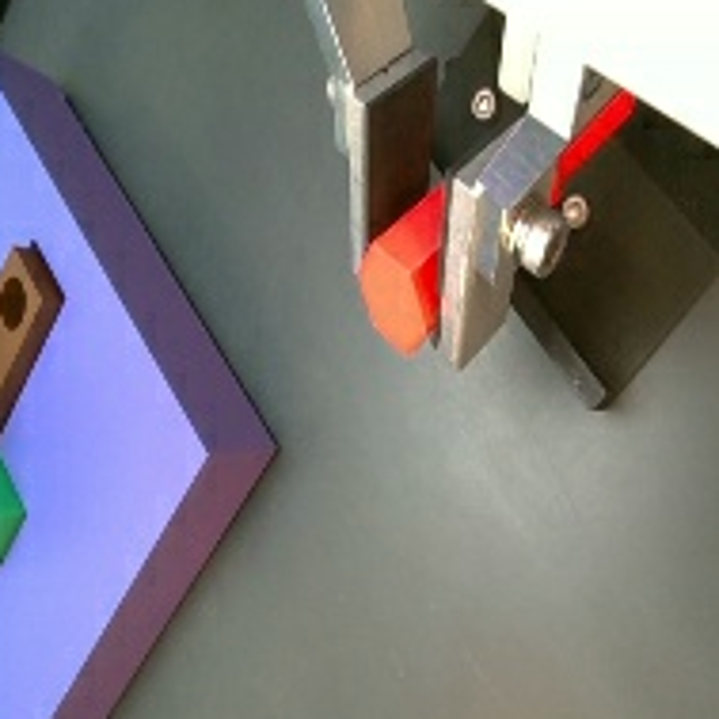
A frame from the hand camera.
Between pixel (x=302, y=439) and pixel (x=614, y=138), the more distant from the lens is pixel (x=302, y=439).
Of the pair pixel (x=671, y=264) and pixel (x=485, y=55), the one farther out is pixel (x=485, y=55).
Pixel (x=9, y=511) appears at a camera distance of 291 mm.
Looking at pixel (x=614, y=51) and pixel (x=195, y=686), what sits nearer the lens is pixel (x=614, y=51).
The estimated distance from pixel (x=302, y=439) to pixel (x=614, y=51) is 231 mm.
